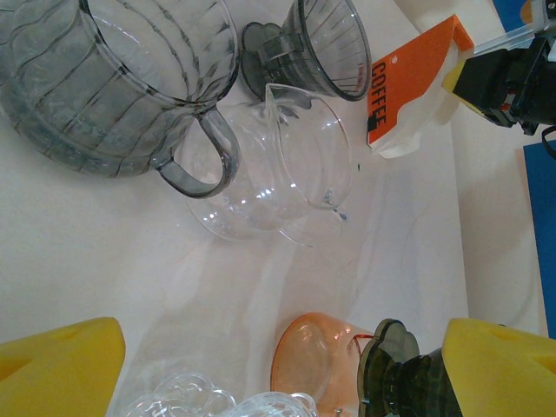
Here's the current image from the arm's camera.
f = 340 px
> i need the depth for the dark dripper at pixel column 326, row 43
around 322 mm
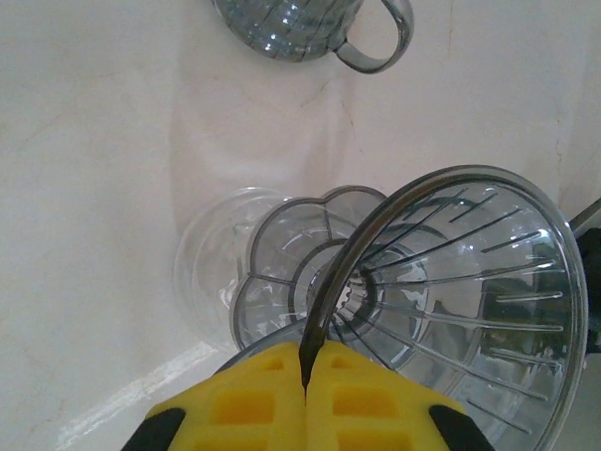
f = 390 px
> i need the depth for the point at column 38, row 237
around 212 mm
